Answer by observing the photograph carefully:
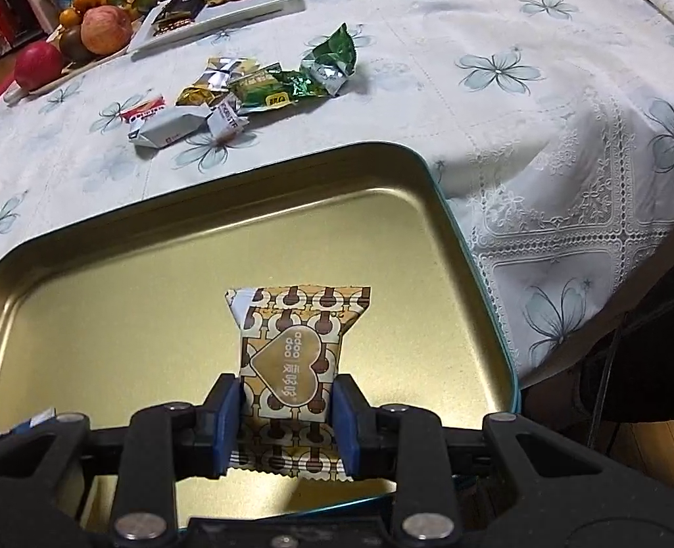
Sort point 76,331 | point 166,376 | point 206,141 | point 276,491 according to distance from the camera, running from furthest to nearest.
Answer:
point 206,141 → point 76,331 → point 166,376 → point 276,491

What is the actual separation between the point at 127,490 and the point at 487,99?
1.211ft

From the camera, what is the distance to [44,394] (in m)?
0.251

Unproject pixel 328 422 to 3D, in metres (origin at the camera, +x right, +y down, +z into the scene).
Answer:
(-0.002, 0.040, 0.128)

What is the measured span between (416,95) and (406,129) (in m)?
0.050

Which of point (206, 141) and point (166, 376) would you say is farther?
point (206, 141)

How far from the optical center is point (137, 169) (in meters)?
0.397

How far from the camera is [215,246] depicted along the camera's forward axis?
30.0 cm

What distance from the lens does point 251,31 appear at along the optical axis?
21.81 inches

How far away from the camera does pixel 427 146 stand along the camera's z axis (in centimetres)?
33.3

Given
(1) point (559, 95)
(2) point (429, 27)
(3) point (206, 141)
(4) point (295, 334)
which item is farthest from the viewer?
(2) point (429, 27)

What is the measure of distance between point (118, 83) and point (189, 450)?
0.588 meters

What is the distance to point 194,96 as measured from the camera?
1.409 feet

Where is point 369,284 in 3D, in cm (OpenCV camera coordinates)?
(1.7, 0.5, 25.8)

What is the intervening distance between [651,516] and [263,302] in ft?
0.372

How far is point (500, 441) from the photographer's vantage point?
0.082m

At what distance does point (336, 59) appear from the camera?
1.281 feet

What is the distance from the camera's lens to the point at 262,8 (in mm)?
573

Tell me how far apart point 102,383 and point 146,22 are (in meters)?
0.625

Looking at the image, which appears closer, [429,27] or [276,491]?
[276,491]

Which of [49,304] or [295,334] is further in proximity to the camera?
[49,304]

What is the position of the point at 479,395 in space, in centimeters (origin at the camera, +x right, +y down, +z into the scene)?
(6.2, 5.2, 20.2)

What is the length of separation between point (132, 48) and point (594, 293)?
0.618 m
